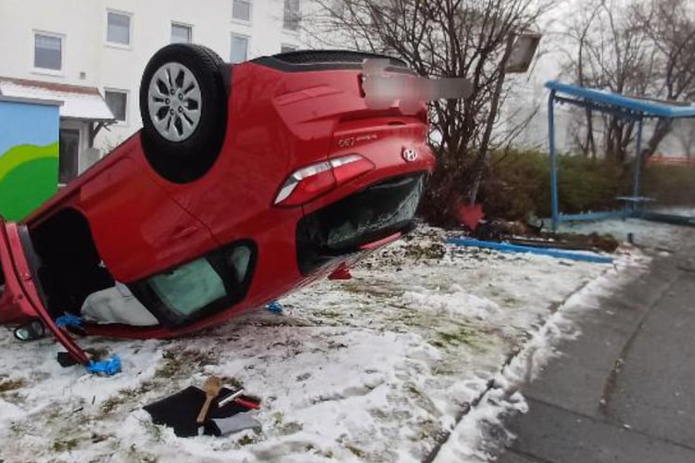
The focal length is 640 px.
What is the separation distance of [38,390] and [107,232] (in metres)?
0.98

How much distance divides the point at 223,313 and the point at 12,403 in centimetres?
119

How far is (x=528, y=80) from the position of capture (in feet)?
38.3

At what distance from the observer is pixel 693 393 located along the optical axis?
4.40 metres

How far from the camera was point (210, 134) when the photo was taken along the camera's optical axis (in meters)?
3.34

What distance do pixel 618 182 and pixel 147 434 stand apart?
12.3 m

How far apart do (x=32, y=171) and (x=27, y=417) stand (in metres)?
2.37

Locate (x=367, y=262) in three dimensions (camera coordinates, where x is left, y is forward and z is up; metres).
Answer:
(-0.24, 7.54, -0.37)

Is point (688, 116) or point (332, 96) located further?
point (688, 116)

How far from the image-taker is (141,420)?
3157 mm

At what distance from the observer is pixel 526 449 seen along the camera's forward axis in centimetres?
341

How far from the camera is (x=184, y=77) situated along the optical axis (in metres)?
3.39

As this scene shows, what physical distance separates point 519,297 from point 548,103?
5505 millimetres

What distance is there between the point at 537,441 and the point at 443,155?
6.86 metres

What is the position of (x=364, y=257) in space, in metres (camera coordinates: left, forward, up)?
(-0.11, 4.17, -0.17)

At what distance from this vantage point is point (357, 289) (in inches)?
244

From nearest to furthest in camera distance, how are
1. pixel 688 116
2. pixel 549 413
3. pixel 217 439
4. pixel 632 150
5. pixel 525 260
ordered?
pixel 217 439 → pixel 549 413 → pixel 525 260 → pixel 688 116 → pixel 632 150

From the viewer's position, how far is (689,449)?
3580 millimetres

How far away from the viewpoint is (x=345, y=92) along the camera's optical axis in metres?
3.22

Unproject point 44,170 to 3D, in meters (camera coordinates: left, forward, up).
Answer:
(2.36, 4.94, 0.47)

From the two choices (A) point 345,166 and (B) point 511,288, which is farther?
(B) point 511,288

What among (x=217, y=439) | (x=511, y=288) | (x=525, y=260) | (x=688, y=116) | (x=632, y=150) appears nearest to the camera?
(x=217, y=439)
